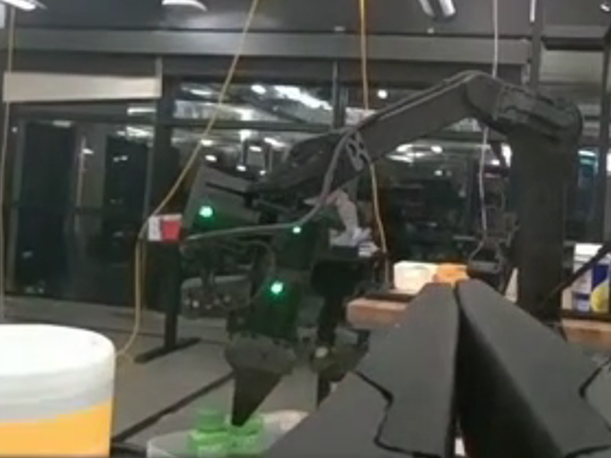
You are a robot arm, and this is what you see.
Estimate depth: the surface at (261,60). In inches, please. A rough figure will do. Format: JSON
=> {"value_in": 203}
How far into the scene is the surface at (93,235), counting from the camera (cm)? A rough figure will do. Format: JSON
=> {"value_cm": 548}
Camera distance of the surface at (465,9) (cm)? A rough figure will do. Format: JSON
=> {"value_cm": 471}
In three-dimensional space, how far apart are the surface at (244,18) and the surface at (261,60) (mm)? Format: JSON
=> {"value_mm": 341}
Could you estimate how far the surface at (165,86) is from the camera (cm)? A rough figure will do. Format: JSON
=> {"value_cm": 535}
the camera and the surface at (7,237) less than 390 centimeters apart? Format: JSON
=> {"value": false}
